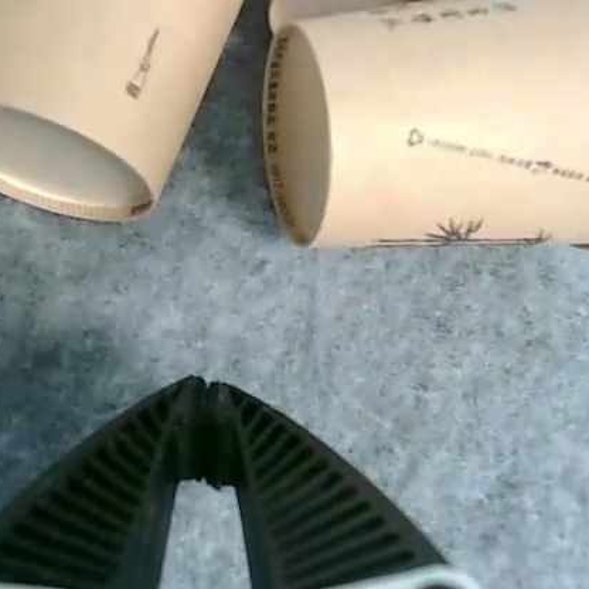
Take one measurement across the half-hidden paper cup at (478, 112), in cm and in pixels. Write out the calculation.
Physical size ≈ 5.5 cm
Opposite edges: (478, 0), (478, 242)
Size in pixels = 242 − 0 = 242 px
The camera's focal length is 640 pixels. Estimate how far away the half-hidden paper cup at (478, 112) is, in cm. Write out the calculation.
Distance from the camera = focal length × physical size ÷ size in pixels = 640 × 5.5 ÷ 242 = 14.5 cm
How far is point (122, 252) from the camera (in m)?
0.171
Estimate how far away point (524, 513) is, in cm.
16.9
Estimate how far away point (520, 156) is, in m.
0.138
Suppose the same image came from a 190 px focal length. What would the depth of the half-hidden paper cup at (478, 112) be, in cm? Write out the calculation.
Distance from the camera = focal length × physical size ÷ size in pixels = 190 × 5.5 ÷ 242 = 4.3 cm
